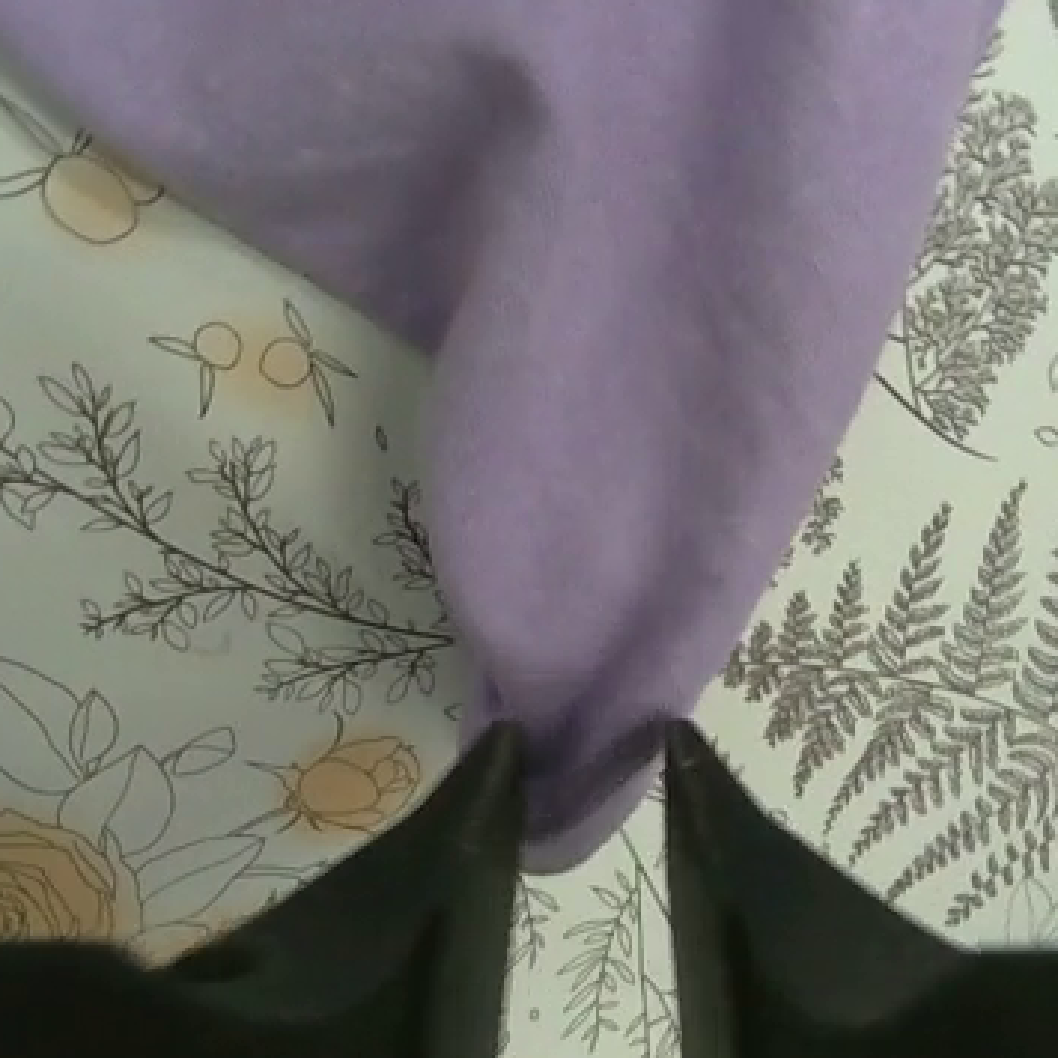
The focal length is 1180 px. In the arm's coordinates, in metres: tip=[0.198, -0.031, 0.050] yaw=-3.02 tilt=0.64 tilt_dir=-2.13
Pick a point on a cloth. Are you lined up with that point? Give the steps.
Cloth: pixel (603, 129)
Where the gripper would land if lowered vertically: (589, 741)
Offset right in the picture ≈ 0.004 m
Offset up in the picture ≈ 0.073 m
Picture right, in the arm's axes = (cos(yaw), sin(yaw)) = (cos(-3.02), sin(-3.02)) = (-0.993, -0.121)
Picture up, in the arm's axes = (-sin(yaw), cos(yaw)) = (0.121, -0.993)
Move = offset right × picture right + offset up × picture up = 0.004 × (-0.993, -0.121) + 0.073 × (0.121, -0.993) = (0.005, -0.073) m
New position = tip + move = (0.198, -0.031) + (0.005, -0.073) = (0.203, -0.104) m
Length of the move = √(0.005² + (-0.073)²) = 0.073 m
Lined up (within 0.02 m)? 0.073 ≥ 0.02, so no
